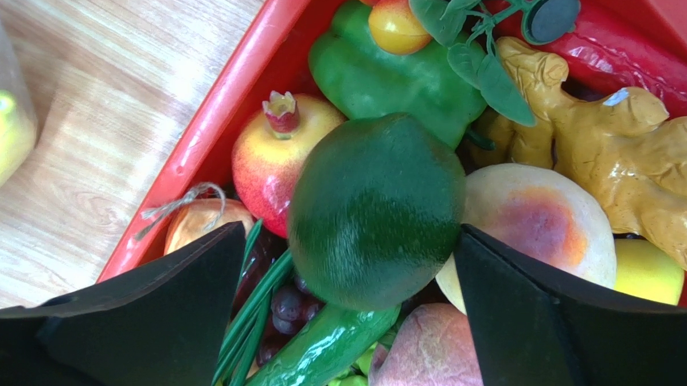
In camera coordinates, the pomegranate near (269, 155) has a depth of 0.173 m.
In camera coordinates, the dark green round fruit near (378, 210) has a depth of 0.117 m.
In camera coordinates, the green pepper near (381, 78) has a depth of 0.163 m.
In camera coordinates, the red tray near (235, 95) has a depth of 0.154 m.
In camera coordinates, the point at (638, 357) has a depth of 0.054 m.
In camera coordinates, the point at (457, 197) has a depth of 0.126 m.
